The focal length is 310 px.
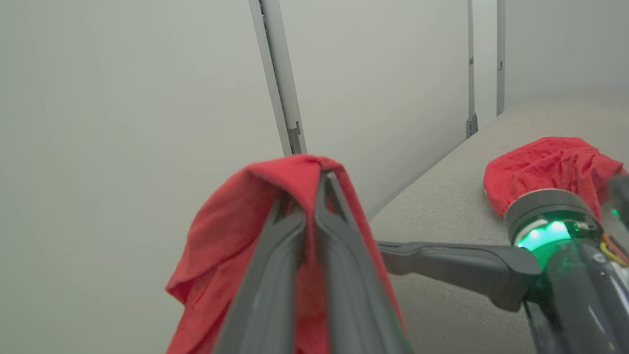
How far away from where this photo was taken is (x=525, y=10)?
3.911ft

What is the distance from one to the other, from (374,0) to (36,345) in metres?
1.069

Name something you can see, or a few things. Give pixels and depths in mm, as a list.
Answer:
- seat (448,202): 562 mm

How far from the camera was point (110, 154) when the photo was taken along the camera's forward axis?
49.3cm

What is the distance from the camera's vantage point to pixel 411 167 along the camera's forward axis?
119.6 centimetres

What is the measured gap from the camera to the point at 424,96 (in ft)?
3.843

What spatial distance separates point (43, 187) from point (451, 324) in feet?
2.026

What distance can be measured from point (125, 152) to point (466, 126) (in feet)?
4.908

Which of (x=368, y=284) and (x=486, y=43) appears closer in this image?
(x=368, y=284)

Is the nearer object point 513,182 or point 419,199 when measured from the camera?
point 513,182

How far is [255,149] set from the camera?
68.9 centimetres

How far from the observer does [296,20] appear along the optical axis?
69.2cm

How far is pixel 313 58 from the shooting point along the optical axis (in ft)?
2.463

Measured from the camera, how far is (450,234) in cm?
48.9

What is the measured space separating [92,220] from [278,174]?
539 millimetres

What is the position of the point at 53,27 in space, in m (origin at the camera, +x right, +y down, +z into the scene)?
(-0.372, -0.212, 0.408)

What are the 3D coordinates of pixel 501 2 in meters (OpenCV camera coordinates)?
(0.818, -0.762, 1.247)
